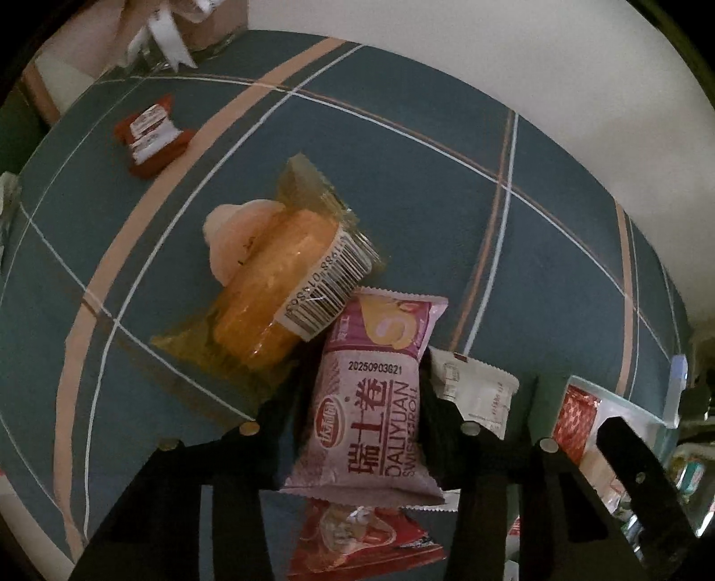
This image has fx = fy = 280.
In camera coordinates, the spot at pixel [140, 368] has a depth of 4.7 inches.
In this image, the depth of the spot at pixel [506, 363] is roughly 6.0 inches.
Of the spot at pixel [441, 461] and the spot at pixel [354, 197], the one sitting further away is the spot at pixel [354, 197].
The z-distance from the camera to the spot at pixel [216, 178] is 6.0 inches.
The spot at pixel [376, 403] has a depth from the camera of 3.6 inches.
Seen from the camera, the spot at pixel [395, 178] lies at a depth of 6.7 inches.
